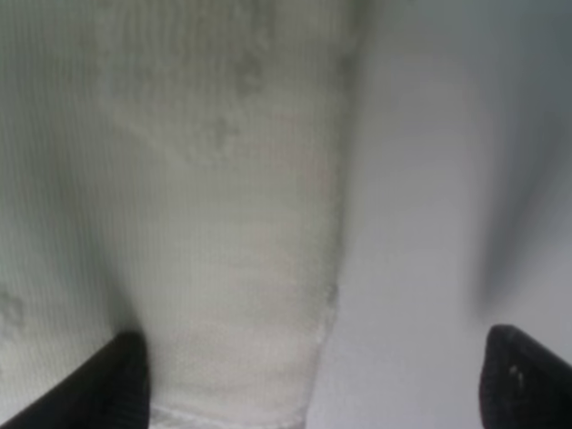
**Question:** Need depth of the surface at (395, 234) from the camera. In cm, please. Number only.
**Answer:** 11.6

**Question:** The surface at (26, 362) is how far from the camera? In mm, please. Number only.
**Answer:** 118

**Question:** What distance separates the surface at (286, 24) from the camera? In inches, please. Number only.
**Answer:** 3.9

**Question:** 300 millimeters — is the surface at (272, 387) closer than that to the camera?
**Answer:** yes

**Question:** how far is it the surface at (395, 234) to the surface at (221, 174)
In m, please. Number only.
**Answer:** 0.038

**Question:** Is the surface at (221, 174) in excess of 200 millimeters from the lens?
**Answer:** no

